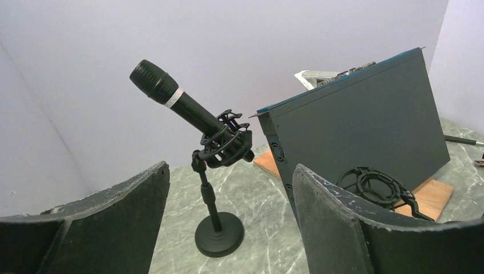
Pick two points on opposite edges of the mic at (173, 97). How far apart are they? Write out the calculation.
Physical span ≈ 19.0 cm
Edge pixels: (136, 66), (237, 151)
Apparent span = √((237 - 136)² + (151 - 66)²) = 132 px
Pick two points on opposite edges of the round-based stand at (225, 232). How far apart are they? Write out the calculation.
Physical span ≈ 10.8 cm
Edge pixels: (196, 243), (243, 226)
Apparent span = √((243 - 196)² + (243 - 226)²) = 50 px
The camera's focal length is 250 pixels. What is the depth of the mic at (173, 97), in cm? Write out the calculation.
Distance from the camera = focal length · physical span / apparent span = 250 · 19.0 / 132 = 36.0 cm
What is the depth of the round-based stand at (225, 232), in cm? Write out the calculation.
Distance from the camera = focal length · physical span / apparent span = 250 · 10.8 / 50 = 54.0 cm
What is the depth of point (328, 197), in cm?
9.2
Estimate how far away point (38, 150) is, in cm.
55.5
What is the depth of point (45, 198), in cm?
53.4
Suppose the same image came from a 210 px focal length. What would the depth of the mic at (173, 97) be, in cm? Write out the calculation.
Distance from the camera = focal length · physical span / apparent span = 210 · 19.0 / 132 = 30.2 cm
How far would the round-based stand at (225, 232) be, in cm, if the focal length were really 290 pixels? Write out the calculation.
Distance from the camera = focal length · physical span / apparent span = 290 · 10.8 / 50 = 62.6 cm
